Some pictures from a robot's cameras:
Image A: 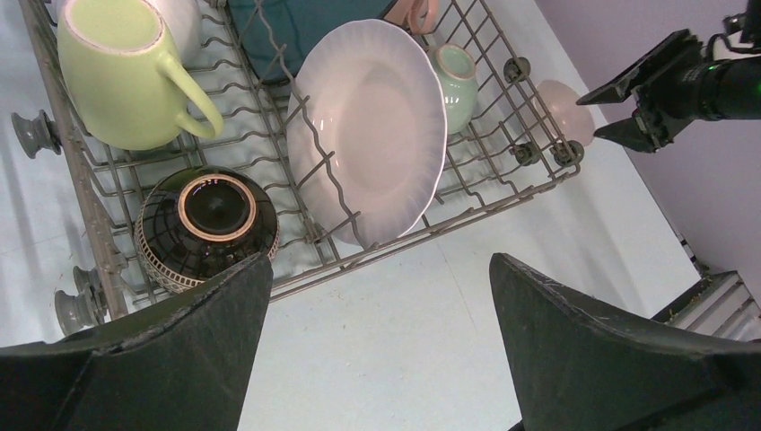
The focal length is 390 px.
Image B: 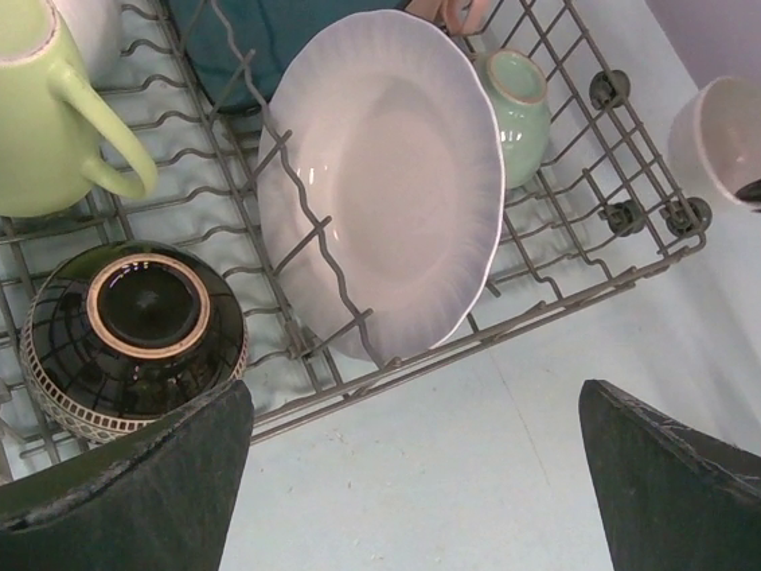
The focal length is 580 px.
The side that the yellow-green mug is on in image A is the left.
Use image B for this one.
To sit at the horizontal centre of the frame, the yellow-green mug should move right.
